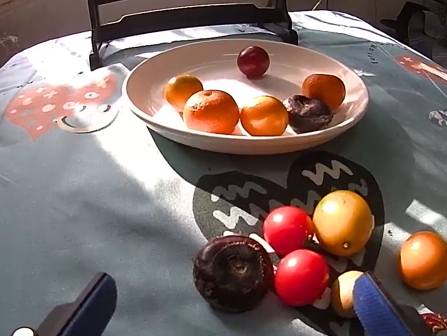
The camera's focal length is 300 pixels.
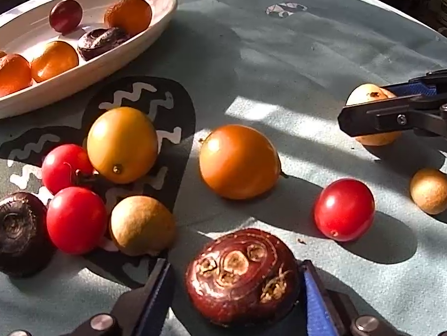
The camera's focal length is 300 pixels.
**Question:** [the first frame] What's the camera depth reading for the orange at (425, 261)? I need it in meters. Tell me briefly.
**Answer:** Looks like 0.143 m.

